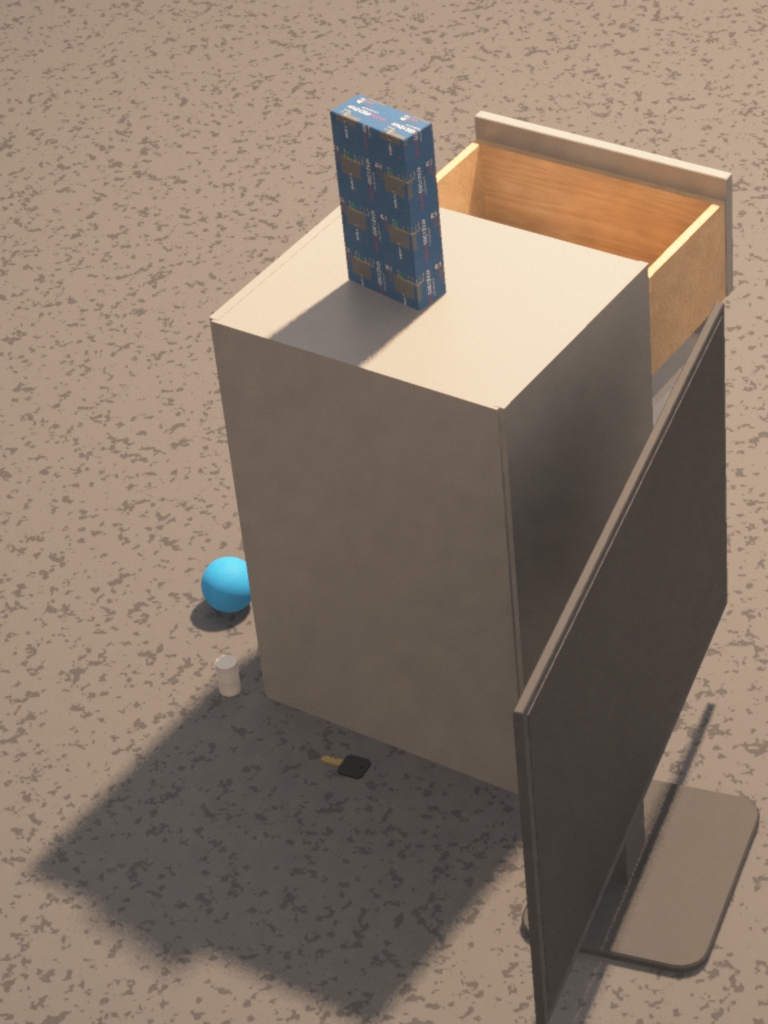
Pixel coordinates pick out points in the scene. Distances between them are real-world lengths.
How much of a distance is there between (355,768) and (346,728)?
2.42 inches

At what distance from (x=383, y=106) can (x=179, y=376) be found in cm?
85.4

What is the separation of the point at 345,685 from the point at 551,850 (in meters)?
0.52

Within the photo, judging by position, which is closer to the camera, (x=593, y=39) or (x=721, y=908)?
(x=721, y=908)

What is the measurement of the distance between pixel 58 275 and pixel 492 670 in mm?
1086

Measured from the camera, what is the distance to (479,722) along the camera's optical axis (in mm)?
2532

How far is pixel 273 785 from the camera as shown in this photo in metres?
2.60

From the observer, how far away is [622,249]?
2.67m

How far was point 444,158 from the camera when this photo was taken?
137.23 inches

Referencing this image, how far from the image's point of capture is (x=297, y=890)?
2.49m

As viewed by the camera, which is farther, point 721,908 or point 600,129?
point 600,129

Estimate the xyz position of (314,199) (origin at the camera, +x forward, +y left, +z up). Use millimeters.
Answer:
(3434, 87, 391)

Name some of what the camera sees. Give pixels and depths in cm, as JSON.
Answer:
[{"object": "cylinder", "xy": [228, 675], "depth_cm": 268.7}, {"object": "box", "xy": [389, 201], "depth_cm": 235.9}]

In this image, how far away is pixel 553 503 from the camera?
241.5 centimetres

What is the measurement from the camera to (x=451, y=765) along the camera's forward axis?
2593 mm

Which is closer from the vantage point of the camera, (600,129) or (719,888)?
(719,888)

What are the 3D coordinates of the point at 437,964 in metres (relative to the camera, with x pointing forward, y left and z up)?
(2.400, -0.047, -0.396)

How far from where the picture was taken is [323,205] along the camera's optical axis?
11.222ft
